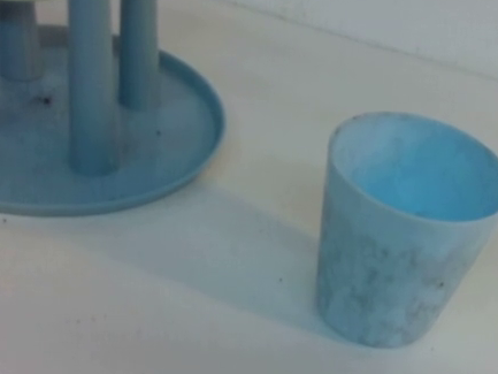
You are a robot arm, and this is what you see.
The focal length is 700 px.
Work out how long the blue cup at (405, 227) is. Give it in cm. about 10.7cm
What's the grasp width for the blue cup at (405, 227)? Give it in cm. about 7.1cm
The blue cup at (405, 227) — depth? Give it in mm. about 271mm
